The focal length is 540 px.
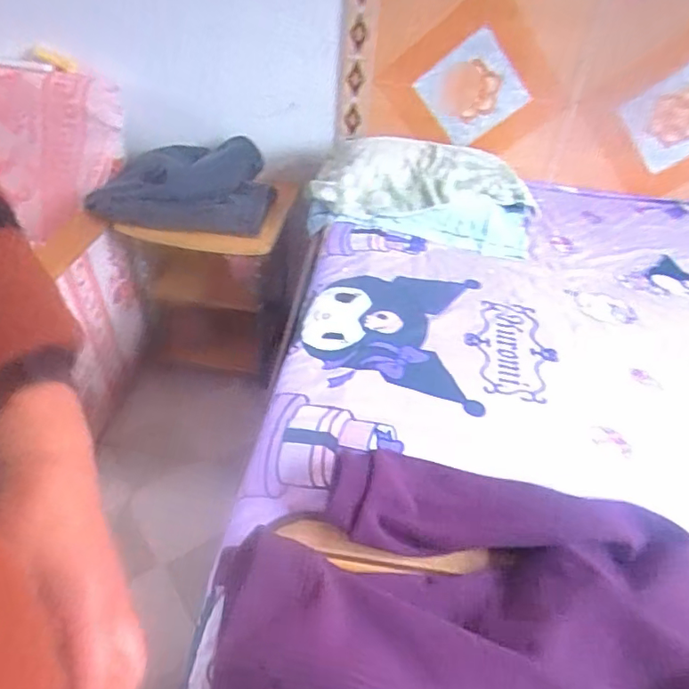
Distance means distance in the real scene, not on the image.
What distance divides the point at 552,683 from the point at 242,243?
1051mm

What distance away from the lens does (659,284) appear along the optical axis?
43.56 inches

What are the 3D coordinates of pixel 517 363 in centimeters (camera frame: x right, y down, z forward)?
(29.5, 3.3, 92.7)

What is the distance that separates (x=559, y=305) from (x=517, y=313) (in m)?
0.090

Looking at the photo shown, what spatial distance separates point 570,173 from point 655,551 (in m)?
1.047

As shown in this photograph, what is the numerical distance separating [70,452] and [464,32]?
1.441 meters

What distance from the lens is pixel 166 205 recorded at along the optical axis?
134.9 cm

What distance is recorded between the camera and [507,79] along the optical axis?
123.9cm

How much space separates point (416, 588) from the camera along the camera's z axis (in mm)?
607

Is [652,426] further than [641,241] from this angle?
No

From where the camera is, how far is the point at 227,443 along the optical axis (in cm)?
159.1

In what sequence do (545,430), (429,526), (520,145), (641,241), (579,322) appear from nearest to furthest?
(429,526)
(545,430)
(579,322)
(641,241)
(520,145)

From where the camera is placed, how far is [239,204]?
1.340 m

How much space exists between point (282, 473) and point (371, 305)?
0.381 m

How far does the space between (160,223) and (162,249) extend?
0.377 feet

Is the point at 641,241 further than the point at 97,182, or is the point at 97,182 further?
the point at 97,182

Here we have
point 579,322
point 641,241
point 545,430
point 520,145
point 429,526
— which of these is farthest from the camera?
point 520,145

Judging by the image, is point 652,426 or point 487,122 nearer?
point 652,426

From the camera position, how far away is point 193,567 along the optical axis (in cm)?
132.6

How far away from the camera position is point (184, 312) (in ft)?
5.179

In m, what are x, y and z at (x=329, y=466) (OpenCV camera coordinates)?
(-0.020, 0.164, 0.735)

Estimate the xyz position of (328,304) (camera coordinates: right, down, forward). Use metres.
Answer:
(-0.031, -0.074, 1.012)

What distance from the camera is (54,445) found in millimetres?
287
